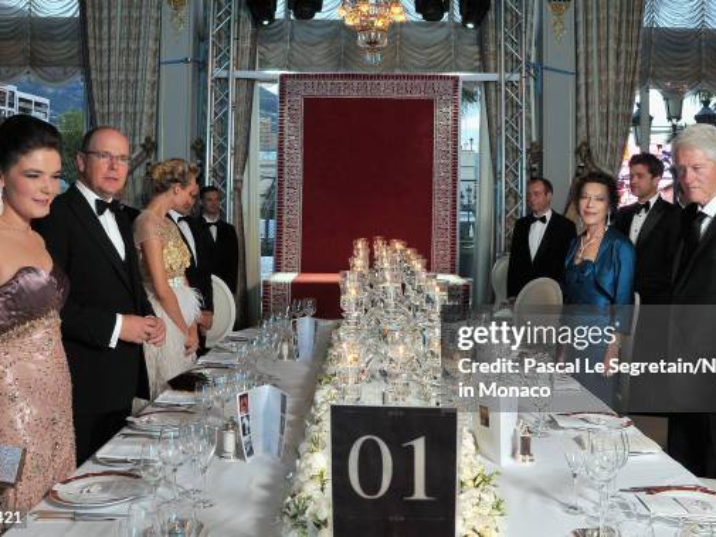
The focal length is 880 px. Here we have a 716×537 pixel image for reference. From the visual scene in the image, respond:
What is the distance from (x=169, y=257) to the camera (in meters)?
4.10

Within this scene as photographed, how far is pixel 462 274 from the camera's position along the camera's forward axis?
999 cm

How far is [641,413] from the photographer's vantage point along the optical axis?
19.0 feet

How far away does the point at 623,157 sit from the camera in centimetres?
909

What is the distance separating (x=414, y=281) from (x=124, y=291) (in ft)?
5.47

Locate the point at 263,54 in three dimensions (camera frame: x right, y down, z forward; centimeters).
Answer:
(-105, -237, 975)

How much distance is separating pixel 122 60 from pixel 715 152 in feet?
24.2

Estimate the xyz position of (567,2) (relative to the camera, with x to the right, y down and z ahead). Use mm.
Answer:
(2146, -2726, 8980)

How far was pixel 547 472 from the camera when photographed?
2.15m

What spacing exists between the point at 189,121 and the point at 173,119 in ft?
0.52

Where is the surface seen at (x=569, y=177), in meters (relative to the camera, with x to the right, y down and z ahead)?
(2.18, -0.94, 9.07)

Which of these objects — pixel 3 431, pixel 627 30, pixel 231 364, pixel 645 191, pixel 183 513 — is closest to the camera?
pixel 183 513

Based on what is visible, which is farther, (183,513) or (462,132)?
(462,132)

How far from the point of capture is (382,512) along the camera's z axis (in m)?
1.39

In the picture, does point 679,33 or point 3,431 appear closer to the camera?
point 3,431

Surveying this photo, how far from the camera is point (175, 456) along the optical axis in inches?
68.9

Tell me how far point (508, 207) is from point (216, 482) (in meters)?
7.36

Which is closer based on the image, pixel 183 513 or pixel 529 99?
pixel 183 513

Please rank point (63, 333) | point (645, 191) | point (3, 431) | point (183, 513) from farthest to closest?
point (645, 191)
point (63, 333)
point (3, 431)
point (183, 513)

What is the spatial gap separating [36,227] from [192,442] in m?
1.39

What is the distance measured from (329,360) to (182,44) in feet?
22.6

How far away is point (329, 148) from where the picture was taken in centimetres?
936

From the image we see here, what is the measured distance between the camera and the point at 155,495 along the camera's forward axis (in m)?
1.71
